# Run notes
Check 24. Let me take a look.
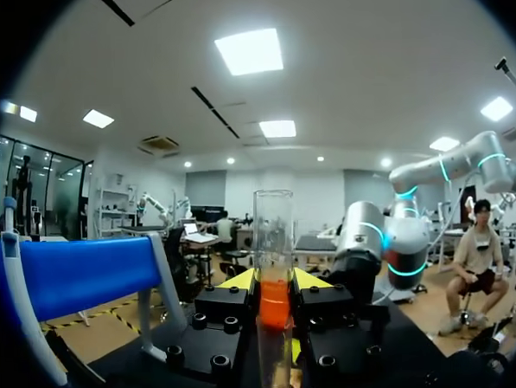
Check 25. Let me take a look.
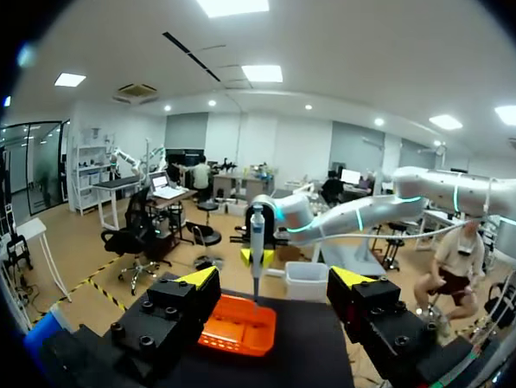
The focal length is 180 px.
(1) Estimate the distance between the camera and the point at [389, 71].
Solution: Approx. 1.52 metres
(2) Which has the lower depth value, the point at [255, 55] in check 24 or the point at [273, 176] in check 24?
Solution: The point at [255, 55] in check 24
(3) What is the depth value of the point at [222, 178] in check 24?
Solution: Approx. 5.80 metres
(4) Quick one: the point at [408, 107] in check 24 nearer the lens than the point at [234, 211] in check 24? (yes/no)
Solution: Yes
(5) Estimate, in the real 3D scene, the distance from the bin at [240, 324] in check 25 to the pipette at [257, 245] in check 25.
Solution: Approx. 0.33 metres
